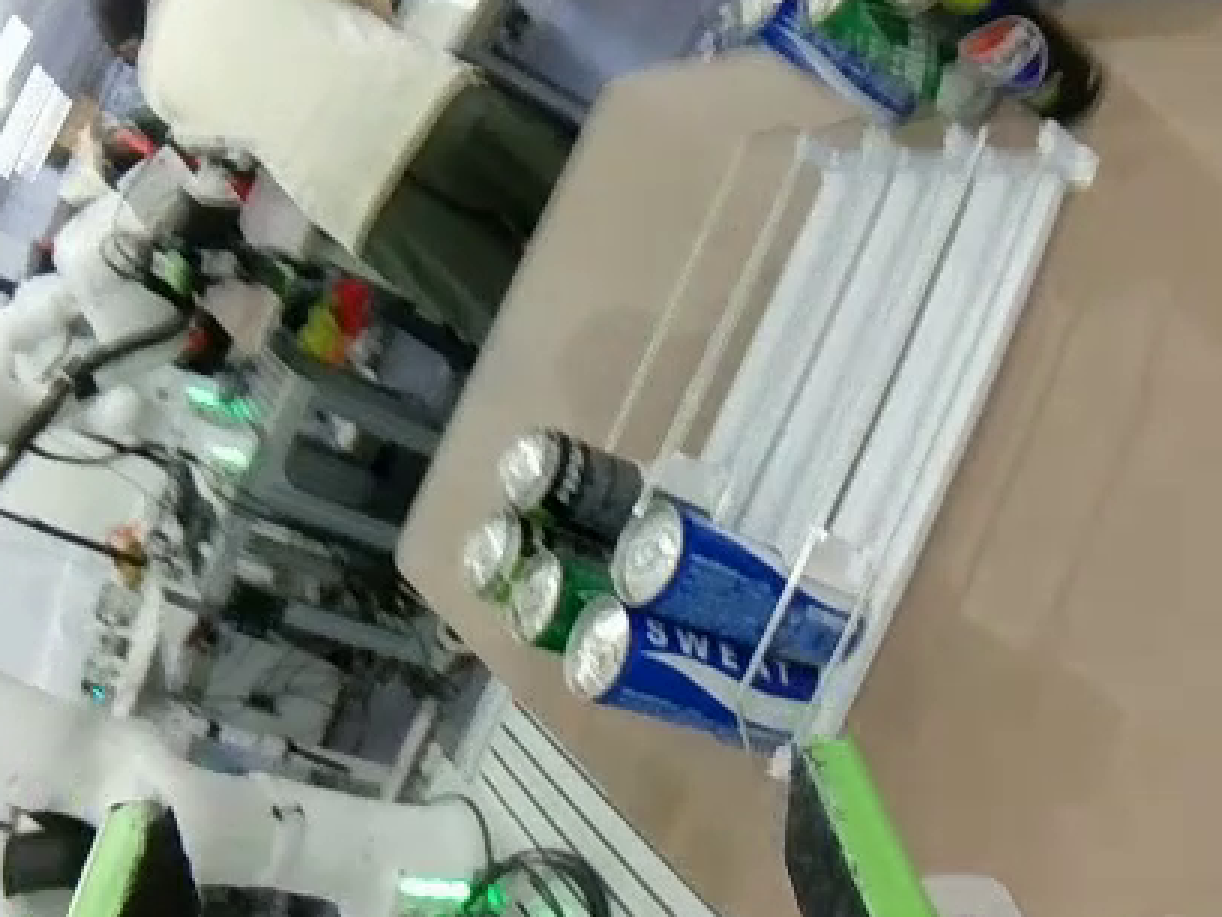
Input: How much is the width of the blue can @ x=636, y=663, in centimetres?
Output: 4.9 cm.
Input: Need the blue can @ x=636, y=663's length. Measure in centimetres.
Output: 13.3 cm.
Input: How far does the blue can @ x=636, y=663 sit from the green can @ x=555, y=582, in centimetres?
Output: 9.0 cm.
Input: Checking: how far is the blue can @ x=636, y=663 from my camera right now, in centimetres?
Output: 51.3 cm.
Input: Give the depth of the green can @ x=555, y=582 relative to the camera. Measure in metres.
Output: 0.586 m.
